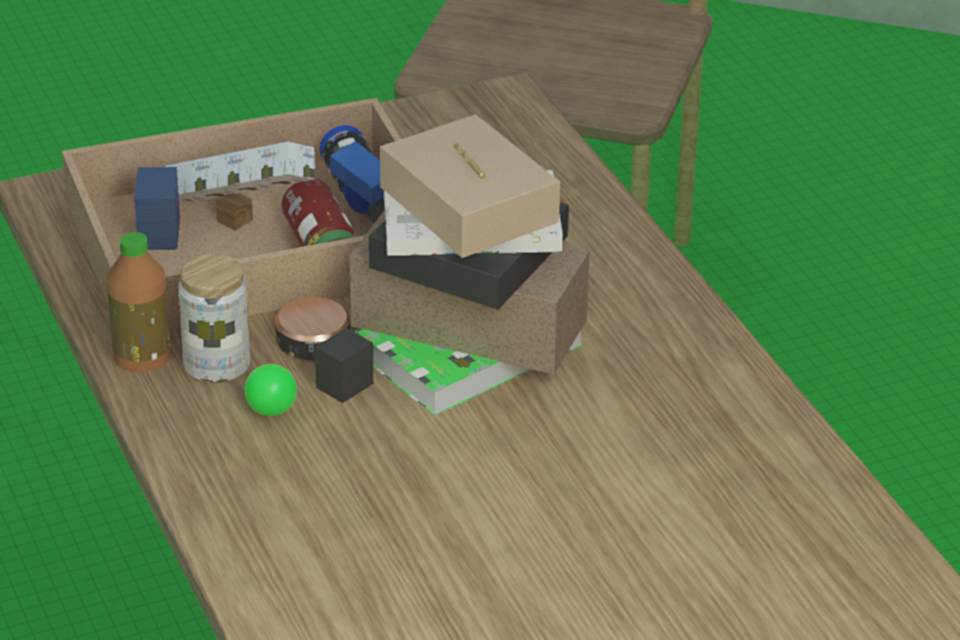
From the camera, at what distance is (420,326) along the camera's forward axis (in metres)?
2.99

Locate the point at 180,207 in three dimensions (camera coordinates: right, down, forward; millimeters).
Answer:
(-367, -138, 3276)

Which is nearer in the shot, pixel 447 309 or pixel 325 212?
pixel 447 309

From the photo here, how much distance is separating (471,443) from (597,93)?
4.602 feet

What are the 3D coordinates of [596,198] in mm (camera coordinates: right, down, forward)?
(144, -150, 3309)

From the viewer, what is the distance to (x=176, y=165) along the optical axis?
3.25 metres

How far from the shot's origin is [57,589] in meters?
3.93

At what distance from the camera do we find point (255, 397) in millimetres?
2913

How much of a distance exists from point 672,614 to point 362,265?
1.834ft

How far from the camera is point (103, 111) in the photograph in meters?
5.03

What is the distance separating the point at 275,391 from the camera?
114.49 inches

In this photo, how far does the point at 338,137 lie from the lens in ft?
10.85

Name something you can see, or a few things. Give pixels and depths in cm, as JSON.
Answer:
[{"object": "jar", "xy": [214, 318], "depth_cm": 293.4}, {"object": "can", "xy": [308, 325], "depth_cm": 302.4}]

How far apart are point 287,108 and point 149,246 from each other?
1877 millimetres

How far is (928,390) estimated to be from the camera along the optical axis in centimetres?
435.2

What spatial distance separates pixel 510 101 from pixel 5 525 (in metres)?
1.11

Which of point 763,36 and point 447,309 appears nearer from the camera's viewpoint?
point 447,309
